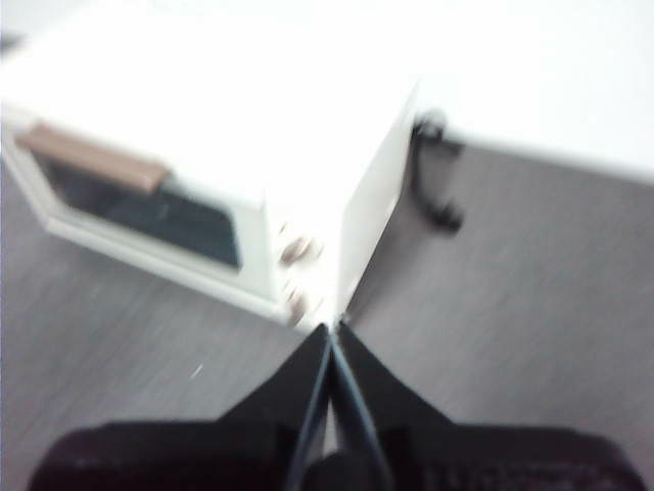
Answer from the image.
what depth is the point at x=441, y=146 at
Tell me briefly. Roughly 70.2 centimetres from the viewpoint.
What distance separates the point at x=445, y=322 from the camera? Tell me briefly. I'd say 50.2 centimetres.
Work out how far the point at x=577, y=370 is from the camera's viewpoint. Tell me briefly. It's about 47.1 centimetres away.
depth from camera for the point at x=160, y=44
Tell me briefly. 44.6 centimetres.
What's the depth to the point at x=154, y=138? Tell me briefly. I'd say 35.9 centimetres.
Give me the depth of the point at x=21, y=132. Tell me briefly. Estimated at 40.5 centimetres.
